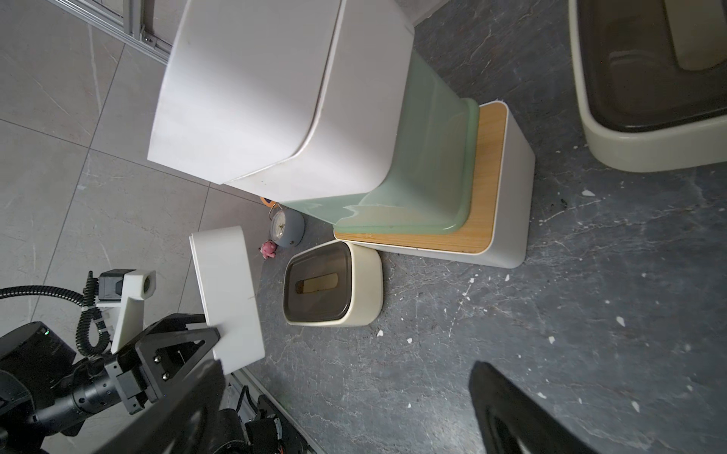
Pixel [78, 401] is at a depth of 264 mm.
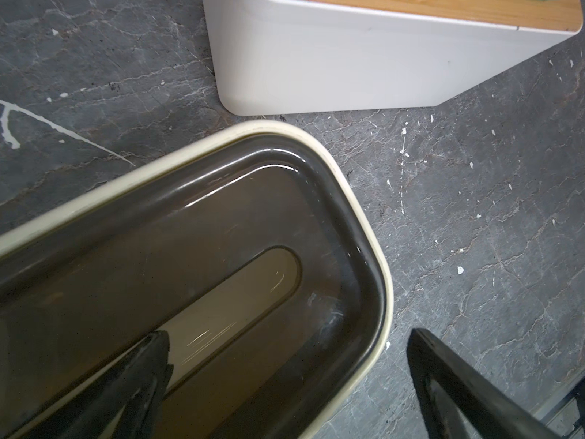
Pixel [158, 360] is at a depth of 89 mm.
